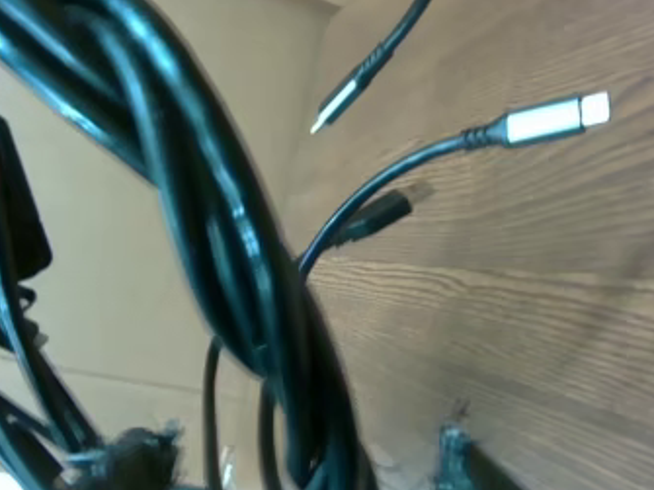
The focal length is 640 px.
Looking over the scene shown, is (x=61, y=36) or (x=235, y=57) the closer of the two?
(x=61, y=36)

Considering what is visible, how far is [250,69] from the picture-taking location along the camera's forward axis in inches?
38.71

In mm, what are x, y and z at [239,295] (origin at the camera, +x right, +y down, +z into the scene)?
(-12, 7, 84)

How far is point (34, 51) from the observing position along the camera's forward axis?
8.3 centimetres

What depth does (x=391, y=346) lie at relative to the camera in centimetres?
57.6

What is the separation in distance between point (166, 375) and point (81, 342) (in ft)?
0.428

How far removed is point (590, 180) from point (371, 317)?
0.284m

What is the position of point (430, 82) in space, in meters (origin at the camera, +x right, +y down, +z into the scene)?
(0.101, -0.158, 0.618)

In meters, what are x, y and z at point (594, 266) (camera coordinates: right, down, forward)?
(0.156, 0.012, 0.374)

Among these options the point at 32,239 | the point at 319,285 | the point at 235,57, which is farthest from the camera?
the point at 235,57

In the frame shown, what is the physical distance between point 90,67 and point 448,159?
494 millimetres

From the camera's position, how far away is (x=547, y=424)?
1.252 ft

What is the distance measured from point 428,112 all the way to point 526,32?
0.451ft

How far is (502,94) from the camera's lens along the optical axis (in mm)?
499

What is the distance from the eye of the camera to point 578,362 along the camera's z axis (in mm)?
370

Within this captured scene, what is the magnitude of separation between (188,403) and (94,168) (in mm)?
368

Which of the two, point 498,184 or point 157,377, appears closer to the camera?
point 498,184

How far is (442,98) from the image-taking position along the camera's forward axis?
590mm

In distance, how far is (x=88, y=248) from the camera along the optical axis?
2.945ft

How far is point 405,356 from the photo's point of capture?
550mm

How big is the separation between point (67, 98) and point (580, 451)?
350 millimetres

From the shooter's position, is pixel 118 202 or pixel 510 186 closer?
pixel 510 186

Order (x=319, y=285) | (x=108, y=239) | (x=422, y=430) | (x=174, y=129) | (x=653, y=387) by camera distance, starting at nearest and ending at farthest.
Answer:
(x=174, y=129), (x=653, y=387), (x=422, y=430), (x=319, y=285), (x=108, y=239)
